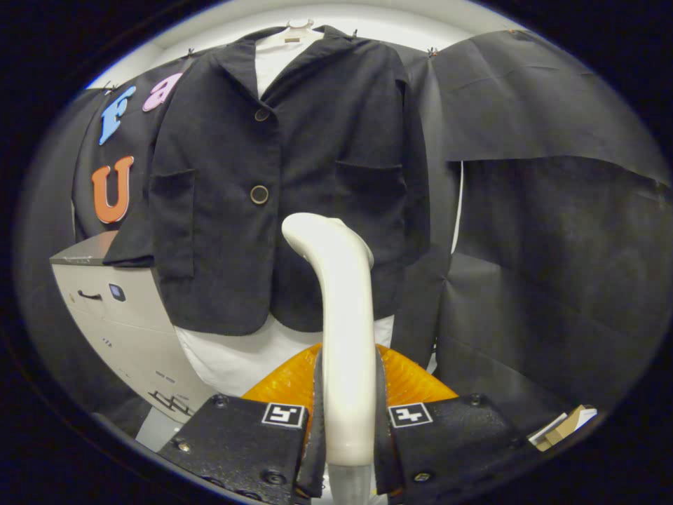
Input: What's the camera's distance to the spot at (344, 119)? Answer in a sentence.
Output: The camera is 0.241m from the spot at (344, 119).
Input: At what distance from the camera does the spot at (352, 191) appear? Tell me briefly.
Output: Somewhere near 0.260m.
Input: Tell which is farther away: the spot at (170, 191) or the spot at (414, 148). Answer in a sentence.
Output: My answer is the spot at (414, 148).
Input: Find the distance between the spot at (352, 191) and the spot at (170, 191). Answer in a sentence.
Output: The distance is about 0.239m.
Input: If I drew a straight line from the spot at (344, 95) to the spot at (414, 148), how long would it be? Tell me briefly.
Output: Approximately 0.148m.
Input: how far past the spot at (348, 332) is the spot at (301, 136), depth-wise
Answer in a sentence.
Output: That's about 0.130m.
